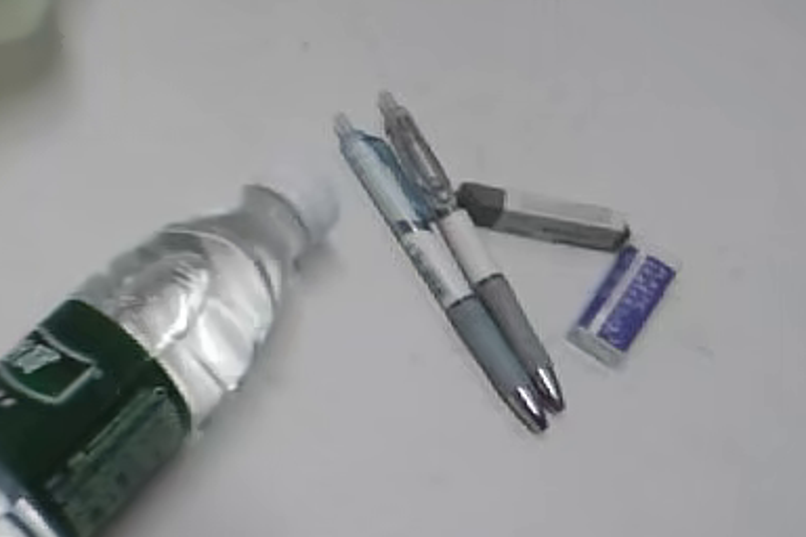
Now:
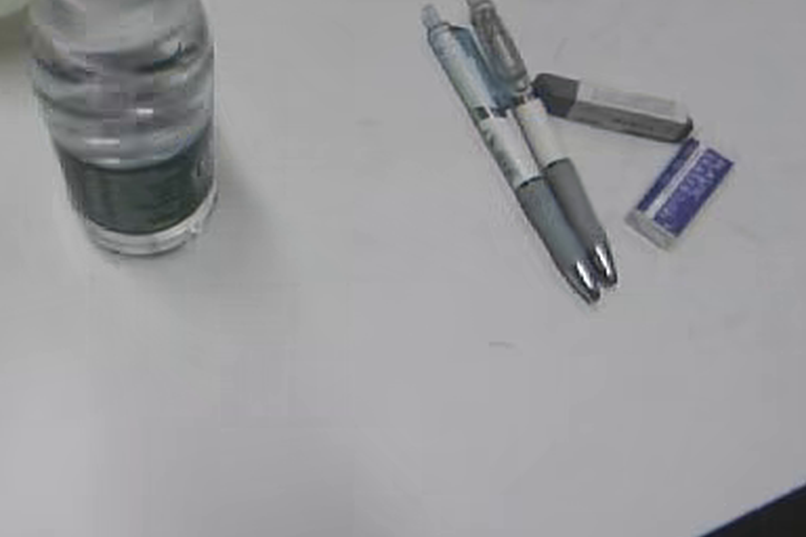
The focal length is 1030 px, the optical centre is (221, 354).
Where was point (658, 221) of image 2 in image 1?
[602, 336]
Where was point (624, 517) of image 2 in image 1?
out of view
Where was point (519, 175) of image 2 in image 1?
[449, 293]
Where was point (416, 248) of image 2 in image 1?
[342, 378]
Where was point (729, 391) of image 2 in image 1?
[702, 524]
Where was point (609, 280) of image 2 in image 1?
[556, 404]
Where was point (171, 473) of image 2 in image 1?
out of view
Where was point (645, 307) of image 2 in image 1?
[600, 432]
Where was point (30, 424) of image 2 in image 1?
out of view
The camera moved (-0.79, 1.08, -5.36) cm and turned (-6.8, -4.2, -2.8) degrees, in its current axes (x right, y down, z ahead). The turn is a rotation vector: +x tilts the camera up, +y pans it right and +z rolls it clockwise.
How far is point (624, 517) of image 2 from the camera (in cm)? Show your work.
Match in image 1: out of view, so can't triangulate
Depth ≈ 38.1 cm
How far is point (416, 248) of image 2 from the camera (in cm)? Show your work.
Match in image 1: (342, 378)
Lens distortion: small
With the camera's turn undone = (342, 378) rotated by (6.8, 4.2, 2.8) degrees = (422, 263)
Parallax in y = 263 - 248 = 15 px
Pixels from centre = 263 - 354 = -91 px
Depth = (focal length · move down - pixels from centre · move ahead) / parallax = (1030 · 1.08 - (-91) · (-5.36)) / 15 = (1112.4 - 487.76) / 15 = 624.64 / 15 = 41.6 cm
